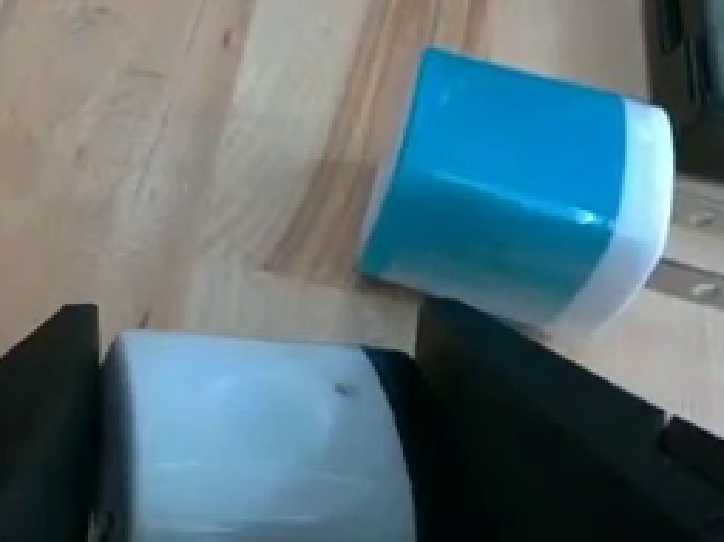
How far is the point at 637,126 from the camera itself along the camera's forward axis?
0.128 metres

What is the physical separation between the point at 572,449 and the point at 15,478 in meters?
0.043

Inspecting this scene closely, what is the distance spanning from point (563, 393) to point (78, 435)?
0.144 ft

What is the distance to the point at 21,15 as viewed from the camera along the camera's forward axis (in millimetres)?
151

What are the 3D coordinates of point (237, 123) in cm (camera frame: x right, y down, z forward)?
(-2.1, -2.4, 15.0)

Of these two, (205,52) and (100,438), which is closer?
(100,438)

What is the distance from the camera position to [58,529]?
80mm

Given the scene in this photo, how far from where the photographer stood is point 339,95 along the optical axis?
0.158 m

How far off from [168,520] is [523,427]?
3.3cm

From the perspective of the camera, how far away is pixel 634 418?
0.081m

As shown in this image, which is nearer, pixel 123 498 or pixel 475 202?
pixel 123 498

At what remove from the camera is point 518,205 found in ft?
0.400

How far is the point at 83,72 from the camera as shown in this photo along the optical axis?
0.148 m

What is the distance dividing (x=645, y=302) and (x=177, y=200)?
0.073 m

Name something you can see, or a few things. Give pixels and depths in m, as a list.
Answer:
- small white cube (242, 475): 0.089 m

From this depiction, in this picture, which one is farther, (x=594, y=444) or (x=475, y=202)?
(x=475, y=202)

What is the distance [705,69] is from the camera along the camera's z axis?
0.533ft

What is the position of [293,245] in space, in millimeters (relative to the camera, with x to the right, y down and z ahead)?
(-11, -4, 142)
